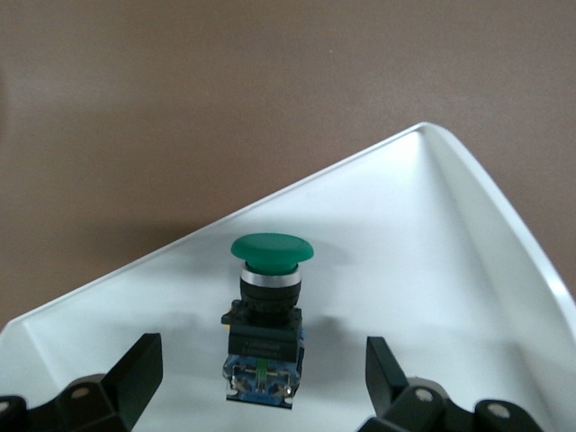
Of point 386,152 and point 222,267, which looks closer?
point 386,152

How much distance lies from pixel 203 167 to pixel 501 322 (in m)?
0.250

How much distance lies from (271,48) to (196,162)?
0.100 meters

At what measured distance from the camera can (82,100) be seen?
26.8 cm

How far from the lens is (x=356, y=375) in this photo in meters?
0.266

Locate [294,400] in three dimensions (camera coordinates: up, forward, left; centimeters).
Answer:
(-14.3, 27.1, -0.3)

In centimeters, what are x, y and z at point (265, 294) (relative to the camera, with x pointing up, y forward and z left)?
(-4.2, 18.8, 1.3)

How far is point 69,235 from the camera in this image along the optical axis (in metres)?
0.283

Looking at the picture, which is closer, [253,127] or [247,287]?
[247,287]

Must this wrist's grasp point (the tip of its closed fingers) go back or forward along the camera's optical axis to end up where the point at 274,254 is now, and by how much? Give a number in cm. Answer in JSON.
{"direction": "forward", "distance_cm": 2.8}

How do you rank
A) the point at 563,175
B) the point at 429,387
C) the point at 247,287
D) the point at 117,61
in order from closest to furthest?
the point at 429,387, the point at 247,287, the point at 563,175, the point at 117,61

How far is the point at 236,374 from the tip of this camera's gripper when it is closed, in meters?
0.043

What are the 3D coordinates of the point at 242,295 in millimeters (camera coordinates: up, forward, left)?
(-44, 196, 27)

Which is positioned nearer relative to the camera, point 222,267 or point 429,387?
point 429,387

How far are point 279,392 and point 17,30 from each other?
1.063ft

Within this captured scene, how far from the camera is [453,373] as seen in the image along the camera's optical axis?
0.256 meters

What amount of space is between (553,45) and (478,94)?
5.5 cm

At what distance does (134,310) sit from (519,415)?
263mm

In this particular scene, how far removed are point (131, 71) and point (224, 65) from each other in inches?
2.84

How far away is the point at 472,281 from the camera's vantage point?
9.97 inches

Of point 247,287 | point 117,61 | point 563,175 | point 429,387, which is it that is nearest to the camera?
point 429,387

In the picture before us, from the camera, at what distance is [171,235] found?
27.4 cm

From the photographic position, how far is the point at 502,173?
243 millimetres

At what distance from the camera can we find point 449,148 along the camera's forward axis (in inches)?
9.65

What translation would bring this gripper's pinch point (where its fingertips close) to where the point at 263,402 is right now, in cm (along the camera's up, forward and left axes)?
(-4.4, 2.9, 0.4)

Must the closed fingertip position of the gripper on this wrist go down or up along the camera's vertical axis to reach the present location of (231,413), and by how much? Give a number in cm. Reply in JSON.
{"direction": "down", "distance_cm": 9.7}

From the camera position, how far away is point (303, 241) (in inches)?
8.48
